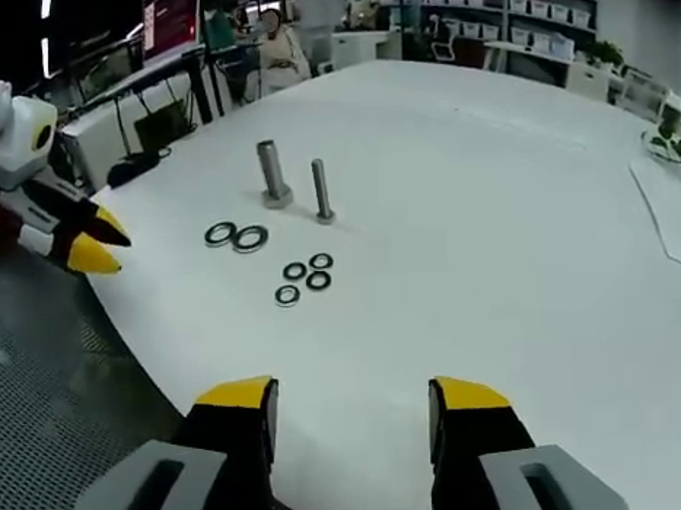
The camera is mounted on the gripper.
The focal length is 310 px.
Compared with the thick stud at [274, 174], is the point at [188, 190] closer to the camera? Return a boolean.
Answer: false
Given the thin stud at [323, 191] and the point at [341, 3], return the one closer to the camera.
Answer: the thin stud at [323, 191]
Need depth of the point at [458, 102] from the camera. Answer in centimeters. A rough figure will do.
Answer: roughly 54 cm
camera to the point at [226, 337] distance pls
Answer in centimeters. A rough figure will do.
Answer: roughly 20 cm
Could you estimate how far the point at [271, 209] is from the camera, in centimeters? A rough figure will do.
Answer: roughly 31 cm
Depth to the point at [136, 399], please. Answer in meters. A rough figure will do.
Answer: roughly 0.16 m
